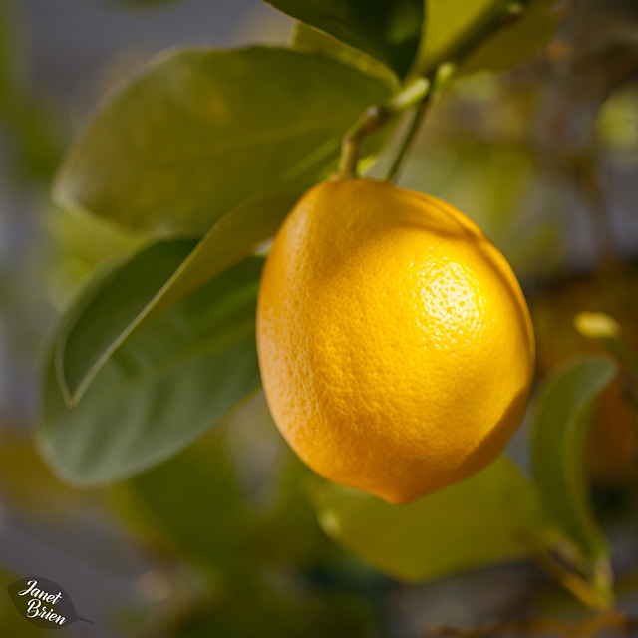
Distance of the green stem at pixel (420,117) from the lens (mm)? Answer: 243 millimeters
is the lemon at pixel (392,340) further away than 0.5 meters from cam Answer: no
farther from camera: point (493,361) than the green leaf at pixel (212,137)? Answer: no
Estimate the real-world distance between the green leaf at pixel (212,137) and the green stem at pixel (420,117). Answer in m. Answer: 0.053 meters
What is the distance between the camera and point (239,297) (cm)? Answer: 26.6 centimeters
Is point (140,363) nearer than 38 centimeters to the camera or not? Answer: yes
